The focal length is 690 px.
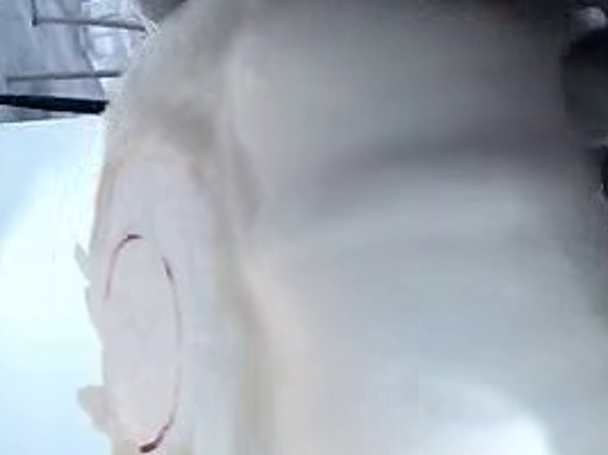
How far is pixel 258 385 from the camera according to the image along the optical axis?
0.273ft

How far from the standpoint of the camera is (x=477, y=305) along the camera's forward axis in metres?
0.073

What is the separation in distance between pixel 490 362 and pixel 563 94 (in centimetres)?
2.9

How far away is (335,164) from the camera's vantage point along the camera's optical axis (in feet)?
0.253

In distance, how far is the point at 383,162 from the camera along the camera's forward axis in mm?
76

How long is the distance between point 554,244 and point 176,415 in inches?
2.09

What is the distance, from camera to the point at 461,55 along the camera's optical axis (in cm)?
7.5

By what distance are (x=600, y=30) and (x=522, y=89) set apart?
0.42 inches

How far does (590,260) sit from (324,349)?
31mm

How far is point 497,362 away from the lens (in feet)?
0.236

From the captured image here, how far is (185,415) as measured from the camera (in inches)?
3.56

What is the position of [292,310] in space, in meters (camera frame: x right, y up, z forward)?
(-0.001, -0.009, 0.079)

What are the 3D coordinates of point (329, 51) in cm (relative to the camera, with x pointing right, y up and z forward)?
(0.3, 1.8, 7.7)

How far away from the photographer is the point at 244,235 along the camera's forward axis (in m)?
0.081

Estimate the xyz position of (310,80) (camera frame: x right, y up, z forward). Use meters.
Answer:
(0.001, 0.015, 0.077)

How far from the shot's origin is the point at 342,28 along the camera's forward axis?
0.252 ft
